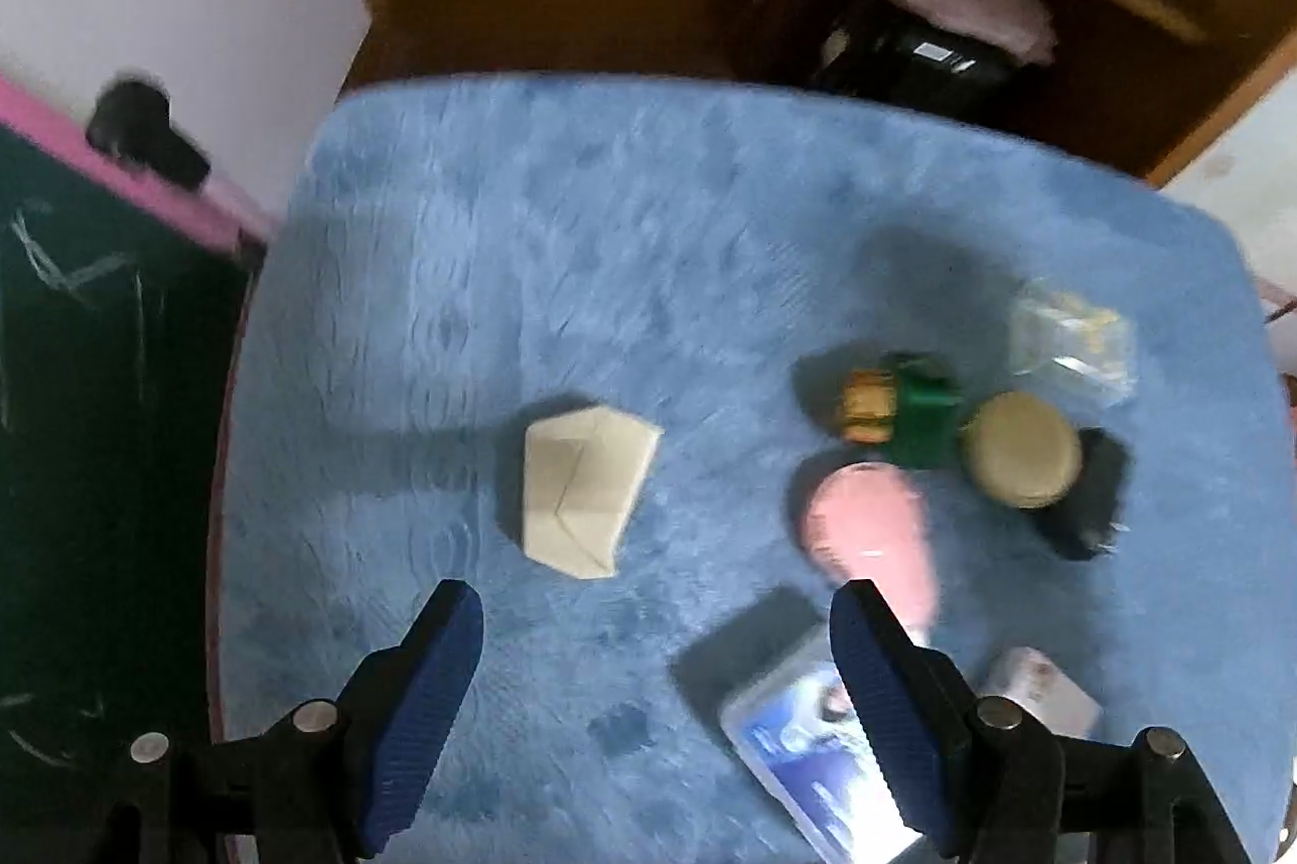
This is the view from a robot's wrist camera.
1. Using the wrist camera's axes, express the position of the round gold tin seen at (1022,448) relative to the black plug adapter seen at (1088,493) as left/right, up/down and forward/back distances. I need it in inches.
Left by 1.4 inches; up by 0.8 inches; forward by 0.3 inches.
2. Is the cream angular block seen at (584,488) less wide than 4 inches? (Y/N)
Y.
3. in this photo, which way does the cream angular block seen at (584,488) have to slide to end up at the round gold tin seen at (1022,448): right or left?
Right.
